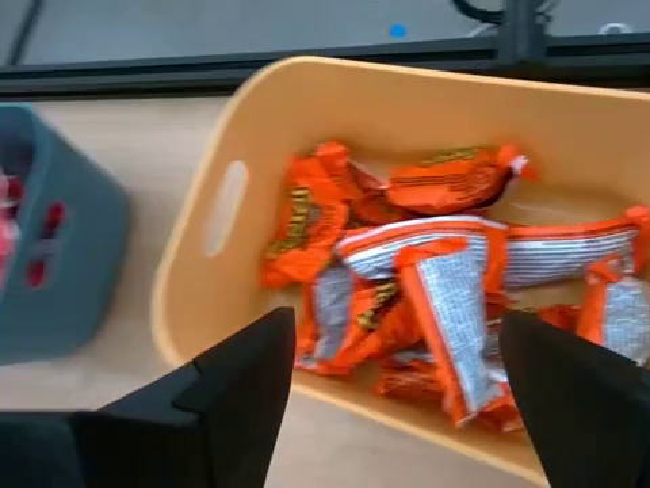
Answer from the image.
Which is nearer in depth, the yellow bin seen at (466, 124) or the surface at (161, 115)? yellow bin seen at (466, 124)
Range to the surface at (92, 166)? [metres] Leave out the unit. 0.272
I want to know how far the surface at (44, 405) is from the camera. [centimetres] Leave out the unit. 28.7
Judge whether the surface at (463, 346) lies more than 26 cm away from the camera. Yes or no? no
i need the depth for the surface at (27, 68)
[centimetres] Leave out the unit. 36.0
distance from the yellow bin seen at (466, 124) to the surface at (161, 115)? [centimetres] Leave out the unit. 22.8
